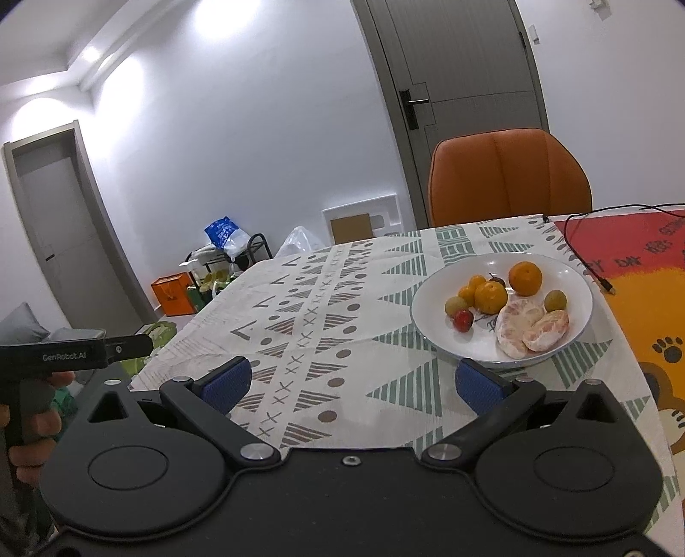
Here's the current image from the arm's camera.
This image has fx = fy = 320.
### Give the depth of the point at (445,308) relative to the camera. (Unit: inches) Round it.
14 in.

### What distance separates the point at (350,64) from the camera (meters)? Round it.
1.47 m.

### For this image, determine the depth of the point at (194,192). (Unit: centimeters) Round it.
205 cm.

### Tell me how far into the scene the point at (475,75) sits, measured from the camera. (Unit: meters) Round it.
1.36 m.

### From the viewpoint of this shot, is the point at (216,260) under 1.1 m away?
No.

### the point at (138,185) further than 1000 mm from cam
Yes.

